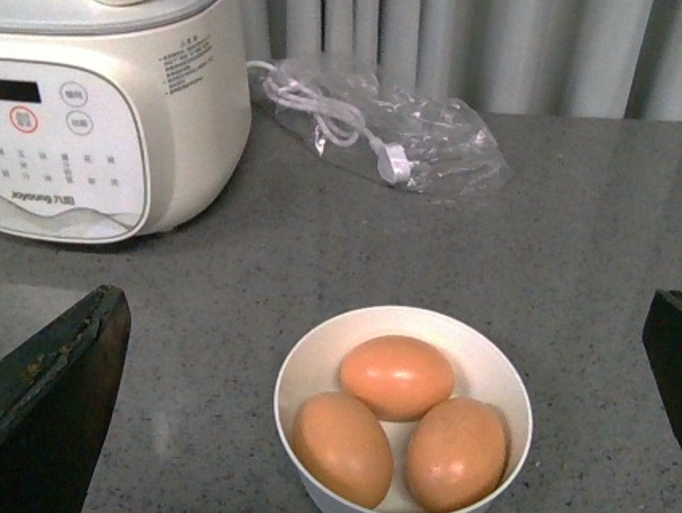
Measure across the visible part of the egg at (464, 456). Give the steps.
Physical size: about 4.4 cm
Opposite edges: (407, 456), (506, 456)
Size in the image = 506 - 407 = 99 px
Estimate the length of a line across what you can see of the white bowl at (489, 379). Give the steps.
Physical size: about 11.8 cm
Opposite edges: (276, 423), (532, 423)
Size in the image = 532 - 276 = 256 px
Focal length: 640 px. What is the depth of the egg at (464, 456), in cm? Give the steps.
Depth = focal length * physical size / size in the image = 640 * 4.4 / 99 = 28.4 cm
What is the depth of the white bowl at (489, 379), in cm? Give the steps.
Depth = focal length * physical size / size in the image = 640 * 11.8 / 256 = 29.5 cm
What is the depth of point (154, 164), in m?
0.40
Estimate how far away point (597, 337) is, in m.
0.39
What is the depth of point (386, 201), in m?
0.52
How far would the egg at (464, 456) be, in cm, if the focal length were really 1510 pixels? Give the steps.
Depth = focal length * physical size / size in the image = 1510 * 4.4 / 99 = 67.1 cm
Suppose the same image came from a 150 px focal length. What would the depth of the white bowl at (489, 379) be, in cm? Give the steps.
Depth = focal length * physical size / size in the image = 150 * 11.8 / 256 = 6.9 cm
